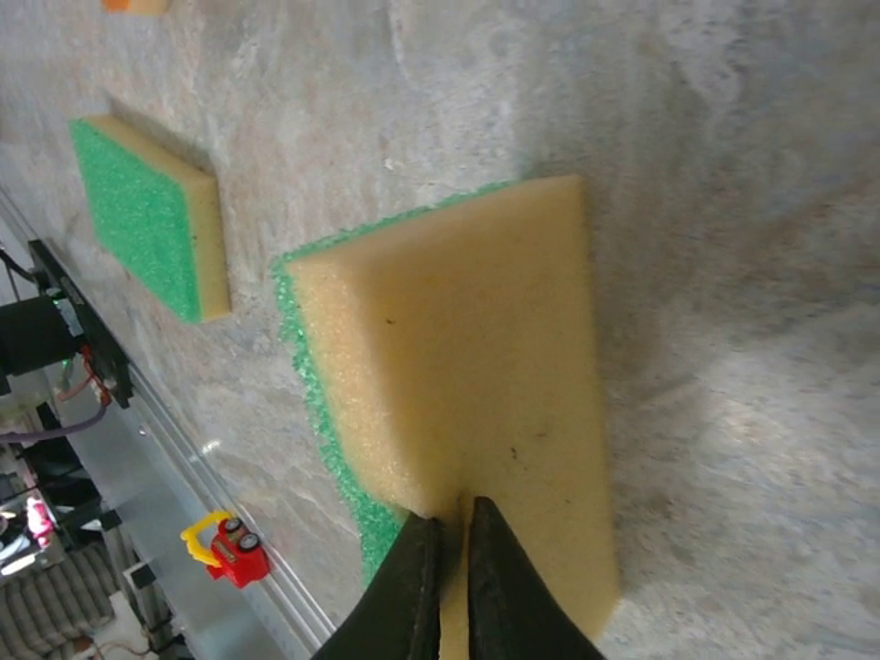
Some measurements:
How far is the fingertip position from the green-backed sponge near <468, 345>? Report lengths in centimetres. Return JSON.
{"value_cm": 3.4}
